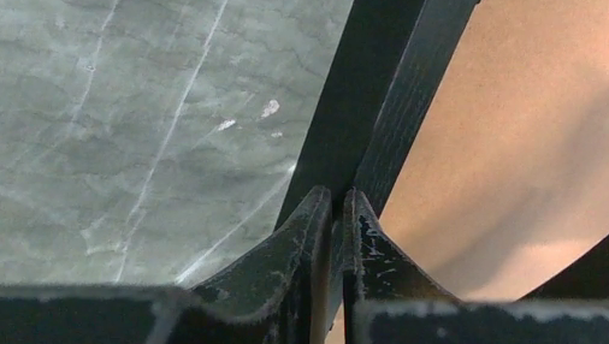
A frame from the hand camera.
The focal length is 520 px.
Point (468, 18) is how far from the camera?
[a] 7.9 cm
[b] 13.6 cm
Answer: [b] 13.6 cm
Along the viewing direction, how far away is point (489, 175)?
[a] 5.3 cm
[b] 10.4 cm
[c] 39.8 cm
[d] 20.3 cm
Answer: [d] 20.3 cm
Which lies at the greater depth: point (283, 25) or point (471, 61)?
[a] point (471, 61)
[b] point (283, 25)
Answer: [a] point (471, 61)
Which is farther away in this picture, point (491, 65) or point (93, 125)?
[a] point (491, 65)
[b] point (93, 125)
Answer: [a] point (491, 65)
